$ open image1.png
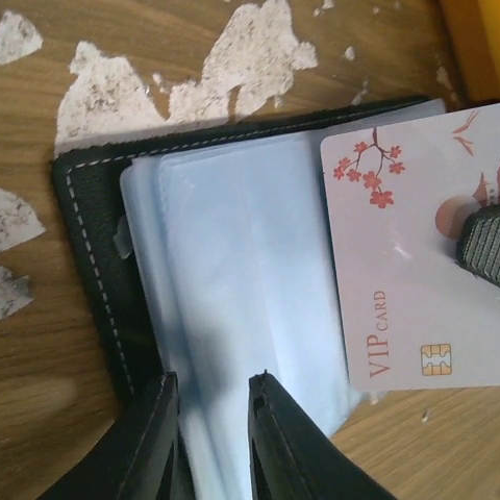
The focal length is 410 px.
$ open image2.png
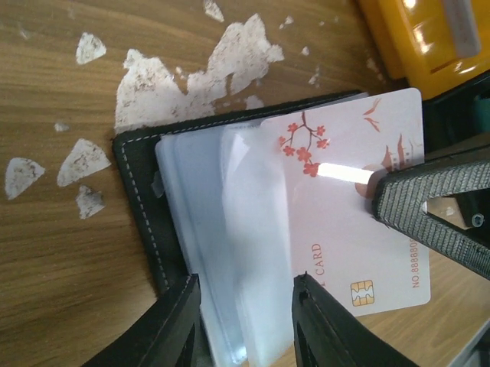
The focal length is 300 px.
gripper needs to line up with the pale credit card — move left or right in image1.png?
right
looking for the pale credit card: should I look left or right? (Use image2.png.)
right
